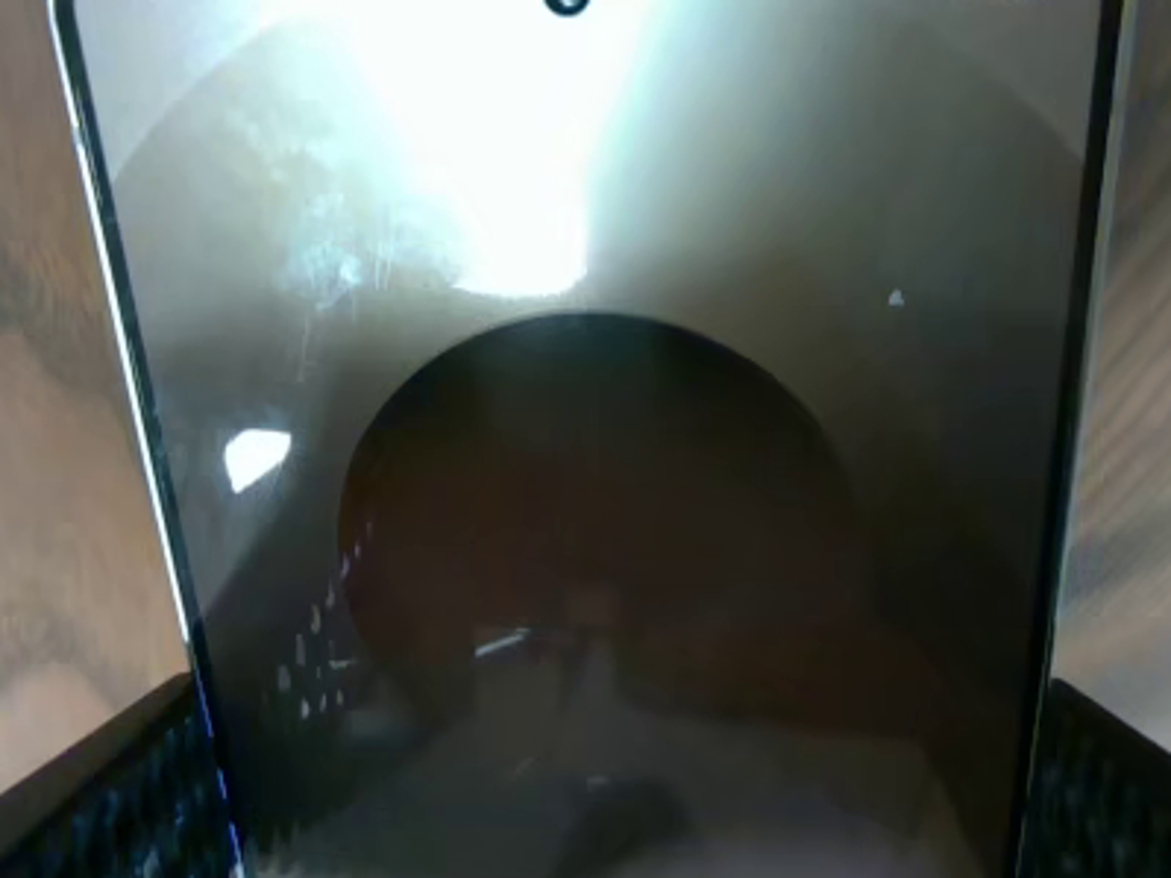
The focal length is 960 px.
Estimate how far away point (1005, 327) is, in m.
0.08
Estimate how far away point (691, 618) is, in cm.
8.4
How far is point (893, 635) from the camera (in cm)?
8.4
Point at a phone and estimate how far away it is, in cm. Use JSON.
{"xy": [597, 198], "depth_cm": 7.3}
